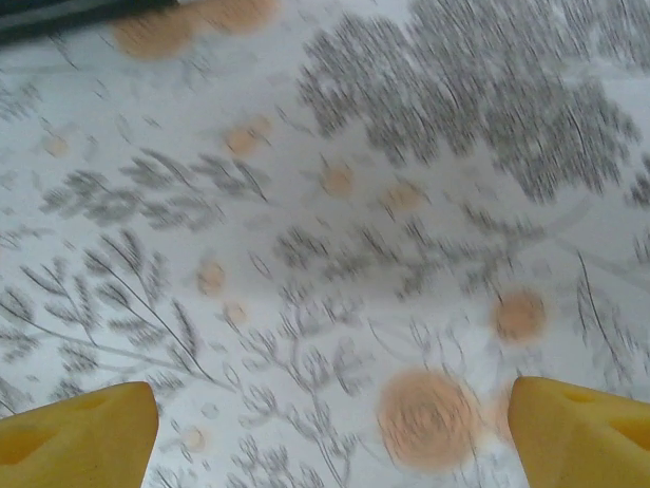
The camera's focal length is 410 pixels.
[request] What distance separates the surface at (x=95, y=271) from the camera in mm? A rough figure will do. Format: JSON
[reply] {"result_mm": 185}
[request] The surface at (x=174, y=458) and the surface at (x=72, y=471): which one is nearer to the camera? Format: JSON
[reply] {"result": "surface at (x=72, y=471)"}
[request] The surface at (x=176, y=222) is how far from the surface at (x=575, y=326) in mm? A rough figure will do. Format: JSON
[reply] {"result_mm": 173}
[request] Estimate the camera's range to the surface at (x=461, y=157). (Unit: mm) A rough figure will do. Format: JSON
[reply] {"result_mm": 175}
